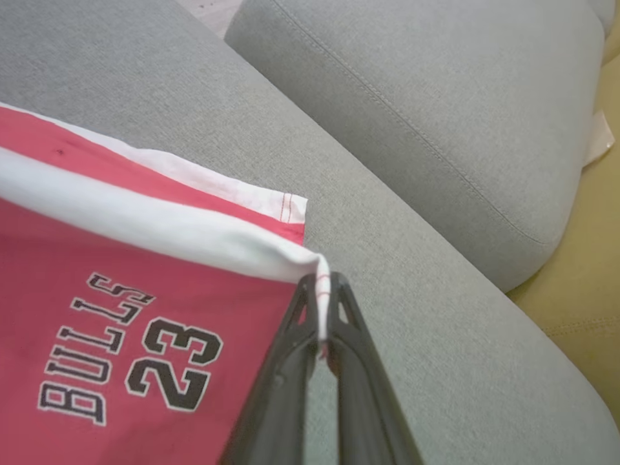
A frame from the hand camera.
1. Please compute the straight-line distance between the spot at (476, 368) and the spot at (15, 53). Use cm.
38.9
2. Is the spot at (15, 53) nearer than 50cm to the camera or not?
yes
3. Please tell me the depth of the spot at (314, 116) as seen from the camera. Use cm.
43.5
